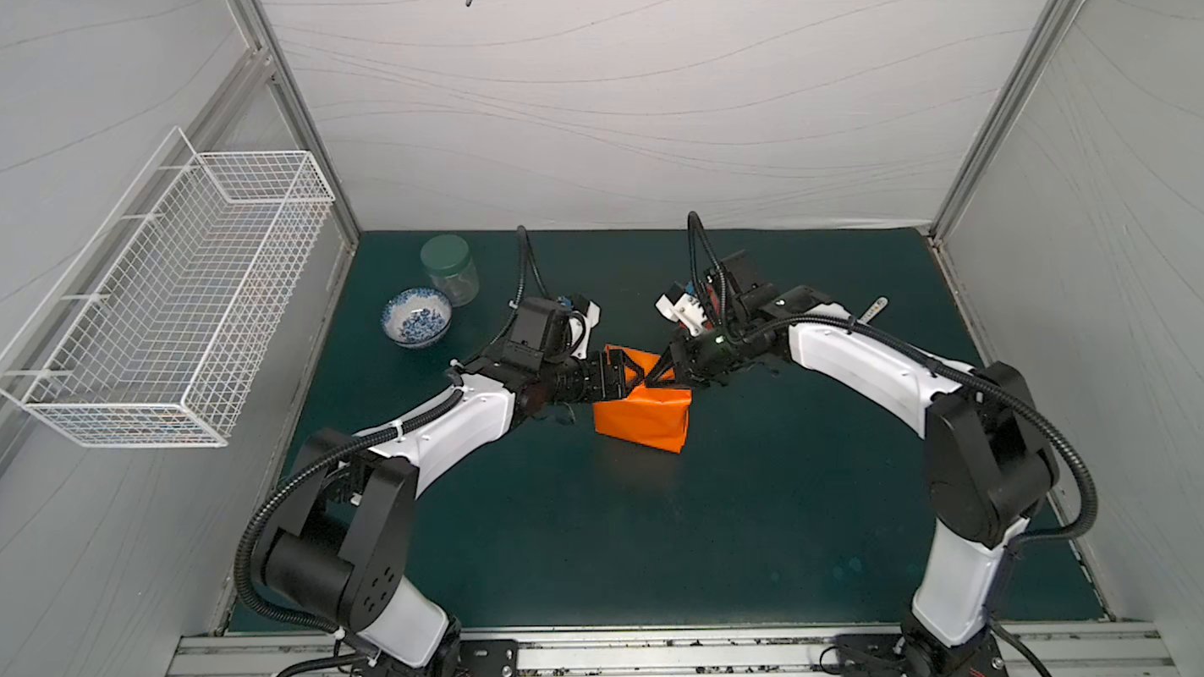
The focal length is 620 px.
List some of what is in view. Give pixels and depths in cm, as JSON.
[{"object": "green lidded glass jar", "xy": [448, 260], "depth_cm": 105.6}, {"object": "aluminium base rail", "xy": [200, 672], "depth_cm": 76.4}, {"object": "white wire basket", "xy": [141, 337], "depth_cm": 68.2}, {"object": "blue white ceramic bowl", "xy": [416, 317], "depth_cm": 109.4}]
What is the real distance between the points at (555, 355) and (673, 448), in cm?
30.0
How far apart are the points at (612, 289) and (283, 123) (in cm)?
65.3
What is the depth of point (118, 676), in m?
0.676
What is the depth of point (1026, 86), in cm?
101.4
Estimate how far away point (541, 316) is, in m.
0.719
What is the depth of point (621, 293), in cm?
85.6
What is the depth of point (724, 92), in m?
1.050
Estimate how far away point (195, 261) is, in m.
0.765
